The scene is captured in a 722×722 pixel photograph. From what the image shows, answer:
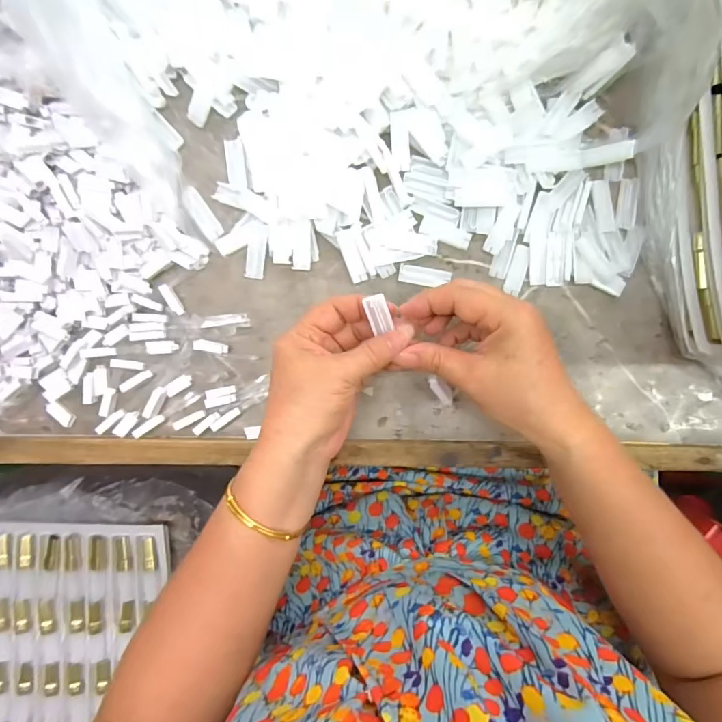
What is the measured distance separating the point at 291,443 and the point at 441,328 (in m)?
0.128

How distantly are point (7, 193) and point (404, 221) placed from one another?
0.290m

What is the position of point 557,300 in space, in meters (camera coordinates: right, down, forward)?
(0.161, -0.048, 0.365)

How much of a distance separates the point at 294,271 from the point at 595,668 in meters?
0.341

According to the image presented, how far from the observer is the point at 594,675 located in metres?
0.226

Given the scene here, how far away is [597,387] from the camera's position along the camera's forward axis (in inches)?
14.17

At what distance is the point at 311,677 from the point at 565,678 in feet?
0.441

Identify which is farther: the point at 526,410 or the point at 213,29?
the point at 213,29

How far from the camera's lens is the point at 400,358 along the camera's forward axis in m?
0.298

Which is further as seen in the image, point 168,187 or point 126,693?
point 168,187

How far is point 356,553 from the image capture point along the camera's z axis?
371mm

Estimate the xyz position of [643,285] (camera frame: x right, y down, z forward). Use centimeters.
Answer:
(22.9, -5.9, 35.7)

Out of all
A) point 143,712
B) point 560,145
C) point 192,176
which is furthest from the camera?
point 192,176

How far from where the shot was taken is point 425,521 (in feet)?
1.281

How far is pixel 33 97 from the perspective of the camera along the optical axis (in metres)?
0.361

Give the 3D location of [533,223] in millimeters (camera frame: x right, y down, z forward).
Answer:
(139, -108, 364)

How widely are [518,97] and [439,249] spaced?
12.2 centimetres

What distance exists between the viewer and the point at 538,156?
35.2 centimetres

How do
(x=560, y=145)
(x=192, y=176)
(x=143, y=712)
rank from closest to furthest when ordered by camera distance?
(x=143, y=712)
(x=560, y=145)
(x=192, y=176)

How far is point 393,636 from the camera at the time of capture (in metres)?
0.257

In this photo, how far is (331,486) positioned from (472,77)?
356 mm

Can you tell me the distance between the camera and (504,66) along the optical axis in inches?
13.23

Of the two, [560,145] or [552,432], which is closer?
[552,432]
